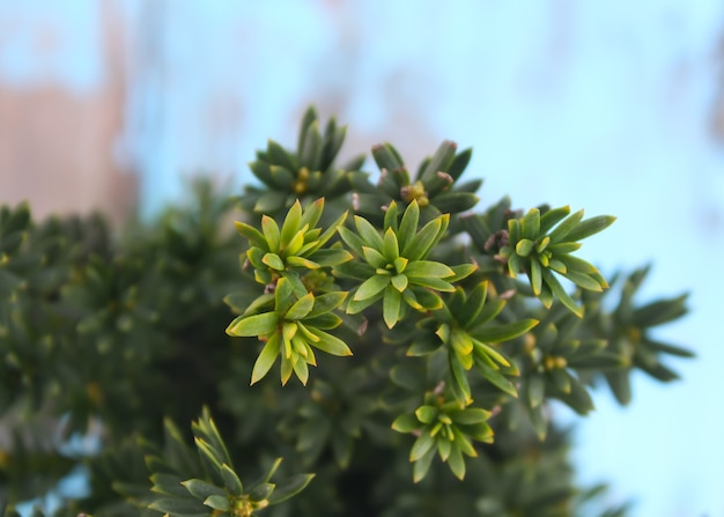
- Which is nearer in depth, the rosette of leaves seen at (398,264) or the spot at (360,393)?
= rosette of leaves seen at (398,264)
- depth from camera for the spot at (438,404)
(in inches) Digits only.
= 9.7
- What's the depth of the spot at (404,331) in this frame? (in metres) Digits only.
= 0.249
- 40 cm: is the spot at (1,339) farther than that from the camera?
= No
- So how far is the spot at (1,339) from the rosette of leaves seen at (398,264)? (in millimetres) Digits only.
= 123
